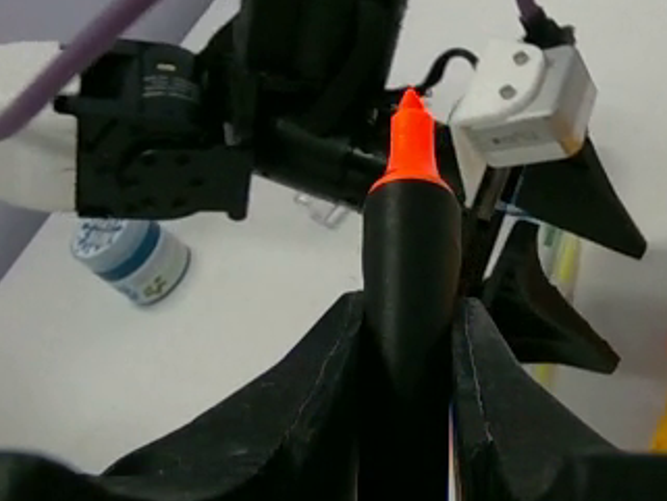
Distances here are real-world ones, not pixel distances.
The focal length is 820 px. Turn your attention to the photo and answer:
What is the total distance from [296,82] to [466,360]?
0.887 ft

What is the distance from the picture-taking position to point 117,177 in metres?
0.364

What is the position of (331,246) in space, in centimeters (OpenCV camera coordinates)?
(-0.1, -0.3, 62.5)

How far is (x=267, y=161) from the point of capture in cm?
39.0

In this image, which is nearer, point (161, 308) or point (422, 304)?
point (422, 304)

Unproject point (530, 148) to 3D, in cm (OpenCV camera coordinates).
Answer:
(7.7, -4.0, 31.0)

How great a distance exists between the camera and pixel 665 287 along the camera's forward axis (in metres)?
0.450

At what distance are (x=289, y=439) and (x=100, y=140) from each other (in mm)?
289

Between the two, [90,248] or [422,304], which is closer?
[422,304]

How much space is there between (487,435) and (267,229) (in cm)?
60.2

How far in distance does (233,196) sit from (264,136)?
0.102 feet

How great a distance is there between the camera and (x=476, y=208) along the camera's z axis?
0.349m

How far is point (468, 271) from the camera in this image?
0.378m

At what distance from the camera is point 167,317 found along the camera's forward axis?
686 millimetres

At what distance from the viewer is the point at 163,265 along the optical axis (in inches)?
27.12

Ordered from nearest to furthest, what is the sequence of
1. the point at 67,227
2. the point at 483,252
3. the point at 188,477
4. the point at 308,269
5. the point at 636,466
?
the point at 636,466, the point at 188,477, the point at 483,252, the point at 308,269, the point at 67,227

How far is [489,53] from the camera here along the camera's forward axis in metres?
0.321

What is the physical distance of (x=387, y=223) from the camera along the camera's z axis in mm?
132

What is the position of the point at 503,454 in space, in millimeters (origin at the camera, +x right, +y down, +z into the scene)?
(16, 19, 77)

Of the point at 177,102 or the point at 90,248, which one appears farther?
the point at 90,248

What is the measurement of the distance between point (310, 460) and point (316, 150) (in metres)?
0.305

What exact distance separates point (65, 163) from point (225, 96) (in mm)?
74

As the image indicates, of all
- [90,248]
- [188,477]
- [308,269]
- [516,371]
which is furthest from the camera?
[90,248]
